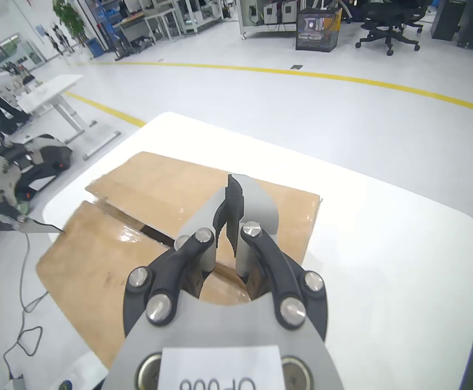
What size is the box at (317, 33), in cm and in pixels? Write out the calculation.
True size ≈ 43.9 cm
Edge pixels: (317, 50), (319, 9)
Apparent size = √((319 - 317)² + (50 - 9)²) = 41 px
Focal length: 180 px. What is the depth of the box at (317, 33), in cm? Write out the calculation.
Depth = focal length × true size / apparent size = 180 × 43.9 / 41 = 192.7 cm
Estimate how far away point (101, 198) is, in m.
0.265
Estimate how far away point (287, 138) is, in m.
1.365
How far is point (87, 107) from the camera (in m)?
2.690
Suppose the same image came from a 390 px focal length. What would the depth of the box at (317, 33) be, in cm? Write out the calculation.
Depth = focal length × true size / apparent size = 390 × 43.9 / 41 = 417.6 cm
